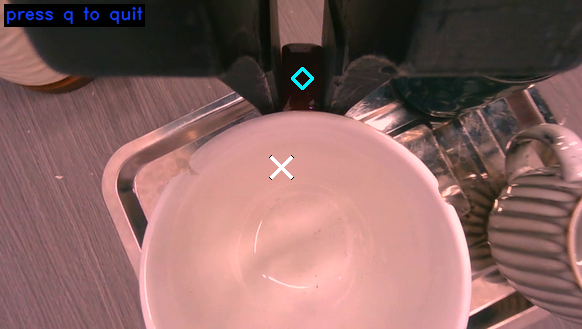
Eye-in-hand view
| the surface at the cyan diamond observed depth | 4.5 in |
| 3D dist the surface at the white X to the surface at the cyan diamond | 1.5 in |
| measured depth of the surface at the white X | 4.9 in |
